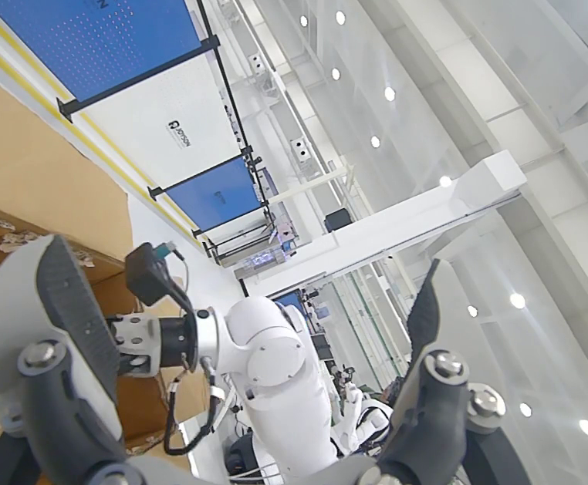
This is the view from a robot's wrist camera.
Q: Of the spot at [143, 218] and the spot at [582, 341], which lies nearer to the camera? Return JSON.
A: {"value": "spot at [143, 218]"}
Q: Report the depth value at the spot at [430, 453]. Measure in m. Return JSON.
A: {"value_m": 0.07}
Q: In three-dimensional space, how far apart are the spot at [430, 453] and the spot at [537, 122]? Measure in m. Return JSON.
A: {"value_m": 7.04}
Q: Please report the distance between the lens and the spot at [555, 70]. Measure in m. Return JSON.
A: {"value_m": 5.34}
Q: I want to know how far the spot at [167, 28] is from the camera. Measure in m. Return JSON.
A: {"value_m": 2.14}
Q: What's the camera's distance to the spot at [85, 322]? Measure in m. Return JSON.
A: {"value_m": 0.09}
Q: In this picture, how far from the camera is the spot at [537, 122]? Measure in m. Return JSON.
A: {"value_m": 5.82}
